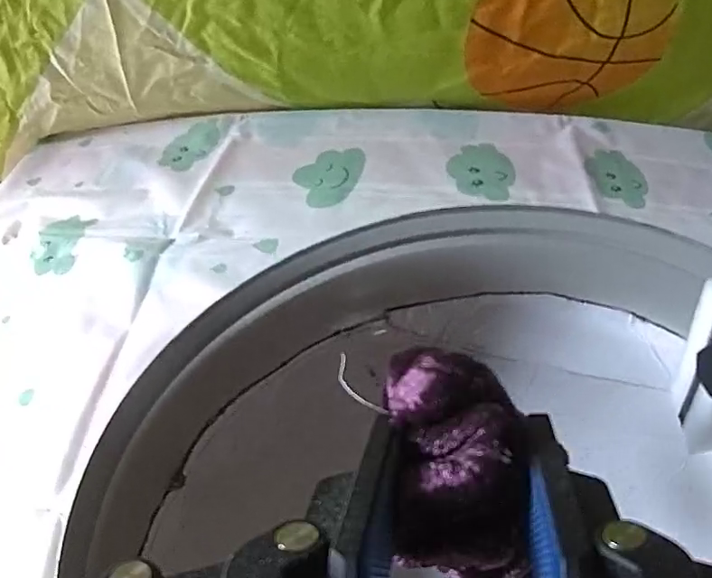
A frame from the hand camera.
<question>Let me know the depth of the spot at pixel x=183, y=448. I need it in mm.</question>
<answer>189 mm</answer>
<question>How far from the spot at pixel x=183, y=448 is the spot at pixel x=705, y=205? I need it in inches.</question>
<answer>13.1 in</answer>
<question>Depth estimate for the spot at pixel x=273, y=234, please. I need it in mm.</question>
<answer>311 mm</answer>
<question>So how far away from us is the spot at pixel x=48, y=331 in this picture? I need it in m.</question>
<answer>0.270 m</answer>
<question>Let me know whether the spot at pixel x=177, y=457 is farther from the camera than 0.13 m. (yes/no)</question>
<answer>Yes</answer>
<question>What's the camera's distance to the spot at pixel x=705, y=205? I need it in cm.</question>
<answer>30.6 cm</answer>
